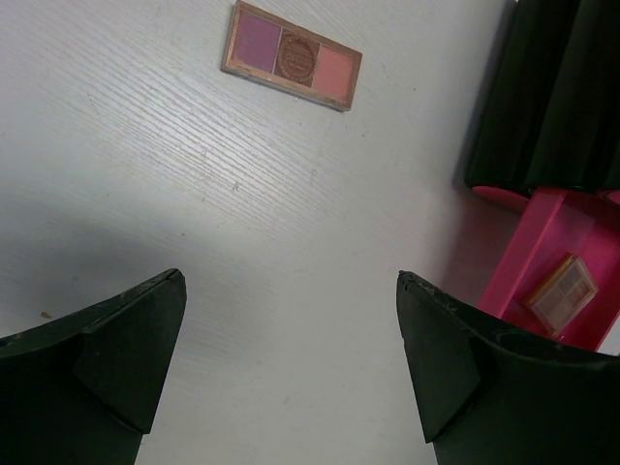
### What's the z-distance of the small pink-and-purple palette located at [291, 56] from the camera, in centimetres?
28.2 cm

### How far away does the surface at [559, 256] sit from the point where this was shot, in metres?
0.360 m

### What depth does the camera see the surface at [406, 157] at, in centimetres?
34.7 cm

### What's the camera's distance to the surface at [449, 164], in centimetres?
37.0 cm

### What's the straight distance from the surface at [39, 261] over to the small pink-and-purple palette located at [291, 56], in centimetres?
22.3 cm

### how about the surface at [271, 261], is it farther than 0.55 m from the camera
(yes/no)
no

